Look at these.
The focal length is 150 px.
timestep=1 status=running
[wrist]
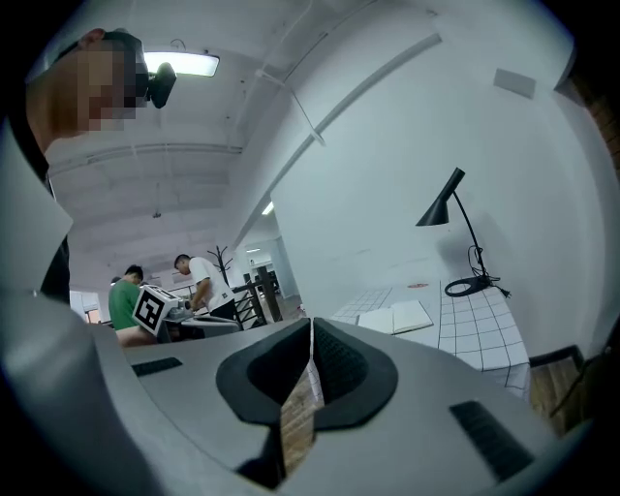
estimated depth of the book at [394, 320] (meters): 0.52
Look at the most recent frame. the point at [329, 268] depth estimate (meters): 1.33
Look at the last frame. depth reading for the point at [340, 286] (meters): 1.27
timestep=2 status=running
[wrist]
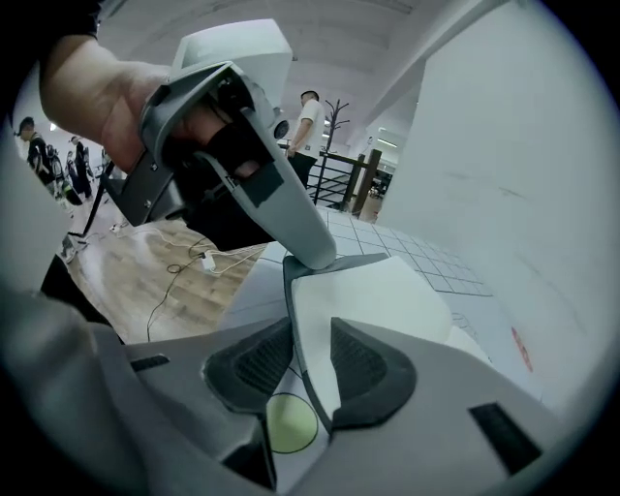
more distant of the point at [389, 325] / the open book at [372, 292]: open book at [372, 292]
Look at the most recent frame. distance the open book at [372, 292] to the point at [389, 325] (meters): 0.05
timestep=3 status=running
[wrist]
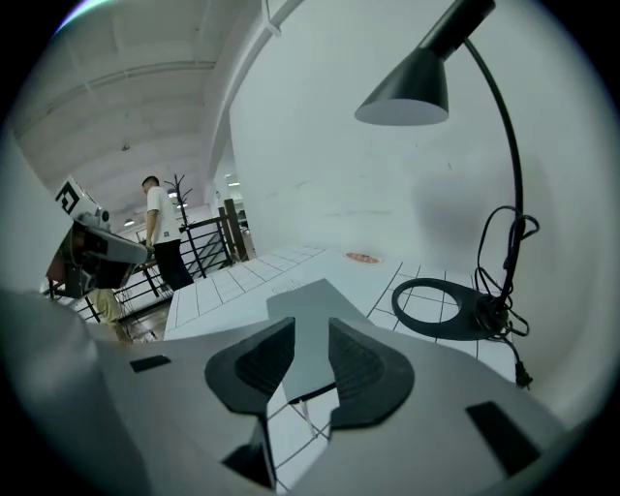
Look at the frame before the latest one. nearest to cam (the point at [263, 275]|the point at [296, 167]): point at [263, 275]
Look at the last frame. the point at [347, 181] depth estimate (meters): 0.47
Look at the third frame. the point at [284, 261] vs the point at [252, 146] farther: point at [252, 146]
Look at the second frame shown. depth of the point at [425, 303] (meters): 0.17
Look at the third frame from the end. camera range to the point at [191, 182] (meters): 2.67
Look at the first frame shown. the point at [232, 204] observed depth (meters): 3.22
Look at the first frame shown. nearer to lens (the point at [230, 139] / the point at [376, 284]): point at [376, 284]
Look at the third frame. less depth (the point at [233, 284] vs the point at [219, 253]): point at [233, 284]
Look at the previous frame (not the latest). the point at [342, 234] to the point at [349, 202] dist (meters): 2.70
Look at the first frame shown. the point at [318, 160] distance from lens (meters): 1.20
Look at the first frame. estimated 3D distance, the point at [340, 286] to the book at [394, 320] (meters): 0.76
